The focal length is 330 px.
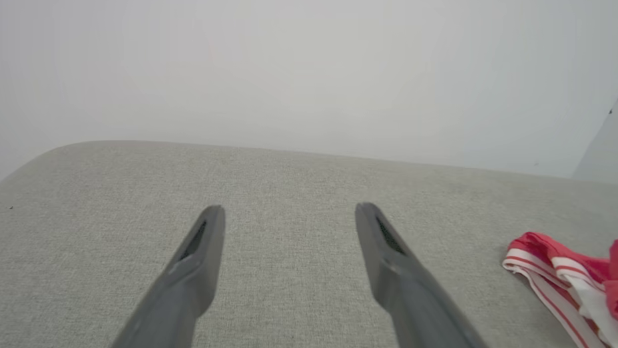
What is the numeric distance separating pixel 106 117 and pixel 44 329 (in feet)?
1.534

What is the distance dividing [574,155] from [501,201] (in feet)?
1.606

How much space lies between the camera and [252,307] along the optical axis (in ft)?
0.796

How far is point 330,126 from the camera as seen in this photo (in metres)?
0.645

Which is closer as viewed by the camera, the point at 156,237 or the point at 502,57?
the point at 156,237

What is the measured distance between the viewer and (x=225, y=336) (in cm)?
22.3

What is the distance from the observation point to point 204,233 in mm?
89

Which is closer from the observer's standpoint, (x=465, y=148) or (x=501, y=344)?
(x=501, y=344)

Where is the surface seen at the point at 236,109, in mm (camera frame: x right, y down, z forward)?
(-135, -120, 603)

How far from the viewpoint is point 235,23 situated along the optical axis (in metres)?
0.530

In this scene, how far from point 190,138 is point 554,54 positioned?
70.7 cm

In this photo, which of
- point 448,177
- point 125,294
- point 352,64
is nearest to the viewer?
point 125,294

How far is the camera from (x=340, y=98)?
0.619 metres

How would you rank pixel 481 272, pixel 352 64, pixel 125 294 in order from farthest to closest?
pixel 352 64 → pixel 481 272 → pixel 125 294

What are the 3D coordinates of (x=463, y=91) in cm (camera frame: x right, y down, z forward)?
(29.7, -16.0, 64.3)

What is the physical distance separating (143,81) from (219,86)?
0.131 m

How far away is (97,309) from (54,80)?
501 millimetres

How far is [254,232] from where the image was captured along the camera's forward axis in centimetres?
31.0

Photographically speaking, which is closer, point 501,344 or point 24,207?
point 501,344

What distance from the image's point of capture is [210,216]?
0.095 metres

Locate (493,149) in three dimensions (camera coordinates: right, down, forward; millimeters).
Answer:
(392, -54, 720)

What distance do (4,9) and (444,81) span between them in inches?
29.91

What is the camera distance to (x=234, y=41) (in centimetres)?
54.4
